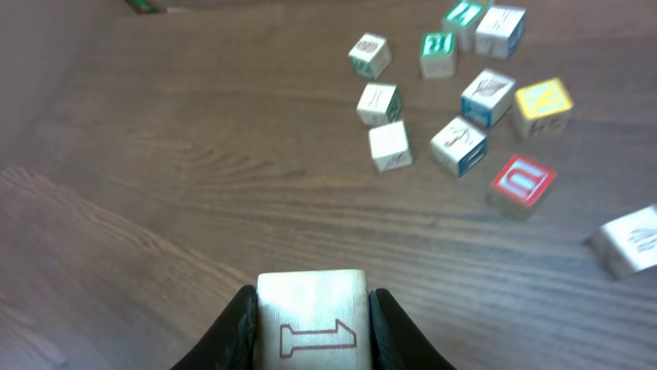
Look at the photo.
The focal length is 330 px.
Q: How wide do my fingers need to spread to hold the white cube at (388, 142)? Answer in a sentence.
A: The true width of the white cube at (388, 142) is 0.031 m.
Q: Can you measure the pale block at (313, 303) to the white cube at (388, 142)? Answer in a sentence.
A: Going straight from the pale block at (313, 303) to the white cube at (388, 142) covers 0.221 m.
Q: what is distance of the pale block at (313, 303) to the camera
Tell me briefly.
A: The depth at the pale block at (313, 303) is 0.082 m.
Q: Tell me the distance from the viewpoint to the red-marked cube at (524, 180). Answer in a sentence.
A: From the lens, the red-marked cube at (524, 180) is about 0.230 m away.
